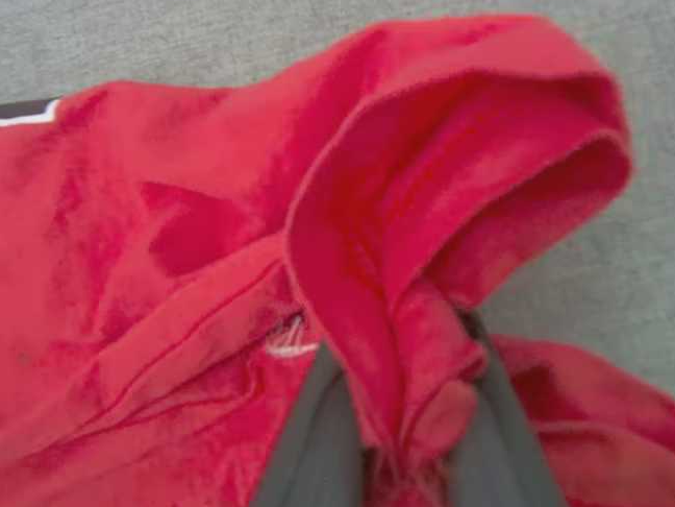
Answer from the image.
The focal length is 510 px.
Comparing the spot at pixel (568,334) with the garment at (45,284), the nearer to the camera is the spot at pixel (568,334).
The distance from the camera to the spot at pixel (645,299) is 0.115 m.
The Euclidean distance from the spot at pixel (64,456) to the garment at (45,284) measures 0.043 m.
